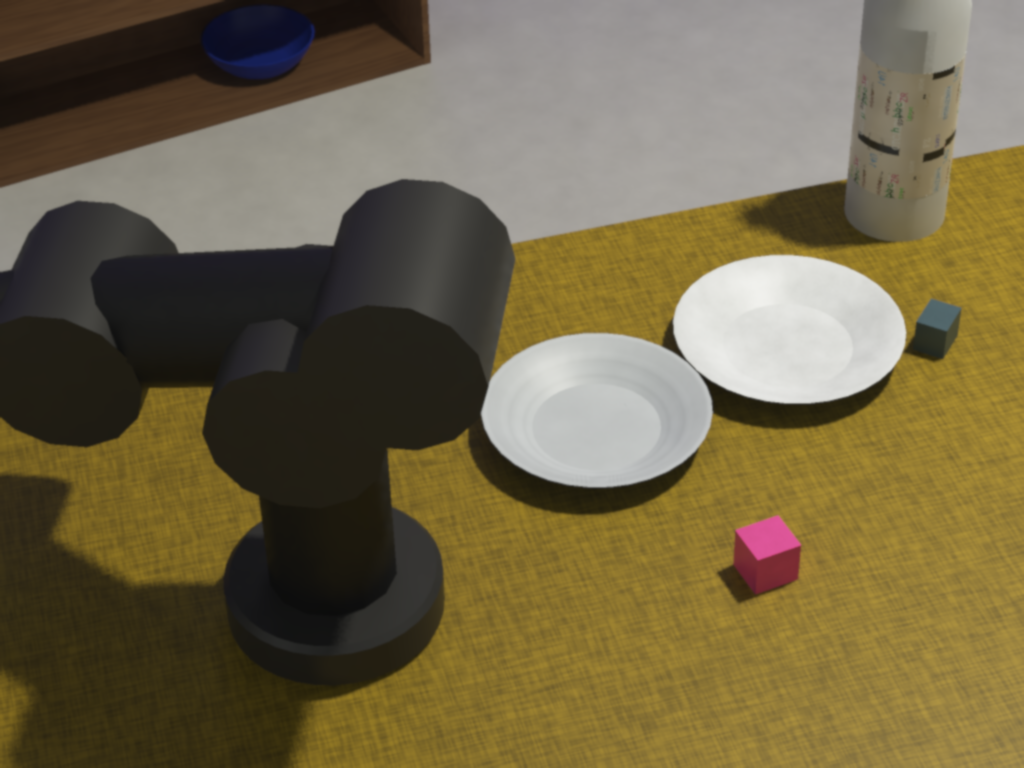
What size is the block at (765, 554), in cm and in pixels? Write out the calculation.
Real span ≈ 4.5 cm
Endpoints: (735, 565), (799, 543)
Span in the image = √((799 - 735)² + (565 - 543)²) = 68 px
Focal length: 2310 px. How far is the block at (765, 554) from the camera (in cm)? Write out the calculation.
Distance from the camera = focal length · real span / span in the image = 2310 · 4.5 / 68 = 152.9 cm
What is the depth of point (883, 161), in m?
1.692
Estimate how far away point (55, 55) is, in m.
2.966
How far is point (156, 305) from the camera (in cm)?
134.2
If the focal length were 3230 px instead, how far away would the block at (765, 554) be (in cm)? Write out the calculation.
Distance from the camera = focal length · real span / span in the image = 3230 · 4.5 / 68 = 213.8 cm
